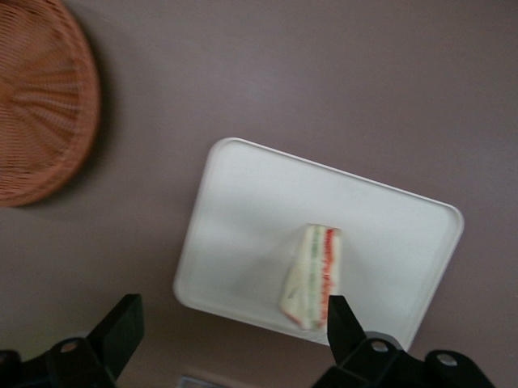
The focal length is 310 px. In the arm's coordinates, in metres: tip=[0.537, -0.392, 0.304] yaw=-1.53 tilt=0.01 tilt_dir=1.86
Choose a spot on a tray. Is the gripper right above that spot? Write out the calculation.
Tray: at (243, 202)
Going straight down, the gripper lands at: (254, 200)
Error right in the picture ≈ -0.016 m
Error up in the picture ≈ -0.002 m
Picture right, in the arm's axes = (cos(yaw), sin(yaw)) = (cos(-1.53), sin(-1.53)) = (0.041, -0.999)
Picture up, in the arm's axes = (-sin(yaw), cos(yaw)) = (0.999, 0.041)
Move = error right · picture right + error up · picture up = -0.016 · (0.041, -0.999) + (-0.002) · (0.999, 0.041) = (-0.003, 0.016) m
Target = tip + move = (0.537, -0.392) + (-0.003, 0.016) = (0.534, -0.376) m
Distance to move = √((-0.003)² + 0.016²) = 0.016 m
Lined up (within 0.02 m)? 0.016 < 0.02, so yes
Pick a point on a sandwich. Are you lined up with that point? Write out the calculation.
Sandwich: at (314, 275)
Going straight down, the gripper lands at: (254, 200)
Error right in the picture ≈ 0.078 m
Error up in the picture ≈ -0.090 m
Picture right, in the arm's axes = (cos(yaw), sin(yaw)) = (cos(-1.53), sin(-1.53)) = (0.041, -0.999)
Picture up, in the arm's axes = (-sin(yaw), cos(yaw)) = (0.999, 0.041)
Move = error right · picture right + error up · picture up = 0.078 · (0.041, -0.999) + (-0.090) · (0.999, 0.041) = (-0.087, -0.082) m
Target = tip + move = (0.537, -0.392) + (-0.087, -0.082) = (0.450, -0.474) m
Distance to move = √((-0.087)² + (-0.082)²) = 0.120 m
Lined up (within 0.02 m)? 0.120 ≥ 0.02, so no
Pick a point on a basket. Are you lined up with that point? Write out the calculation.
Basket: at (40, 97)
Going straight down, the gripper lands at: (254, 200)
Error right in the picture ≈ -0.279 m
Error up in the picture ≈ 0.145 m
Picture right, in the arm's axes = (cos(yaw), sin(yaw)) = (cos(-1.53), sin(-1.53)) = (0.041, -0.999)
Picture up, in the arm's axes = (-sin(yaw), cos(yaw)) = (0.999, 0.041)
Move = error right · picture right + error up · picture up = -0.279 · (0.041, -0.999) + 0.145 · (0.999, 0.041) = (0.133, 0.285) m
Target = tip + move = (0.537, -0.392) + (0.133, 0.285) = (0.670, -0.107) m
Distance to move = √(0.133² + 0.285²) = 0.315 m
Lined up (within 0.02 m)? 0.315 ≥ 0.02, so no
